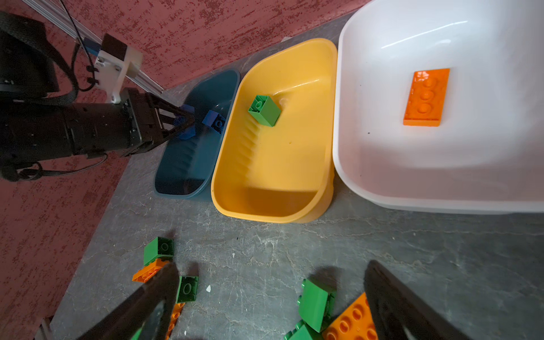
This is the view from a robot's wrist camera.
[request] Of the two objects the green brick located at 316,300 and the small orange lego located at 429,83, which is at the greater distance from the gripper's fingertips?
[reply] The small orange lego
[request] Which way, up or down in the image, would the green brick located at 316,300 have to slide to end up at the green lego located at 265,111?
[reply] Up
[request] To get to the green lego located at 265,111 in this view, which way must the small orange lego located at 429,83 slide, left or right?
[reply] Left
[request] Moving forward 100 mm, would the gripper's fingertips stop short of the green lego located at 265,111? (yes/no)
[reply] Yes
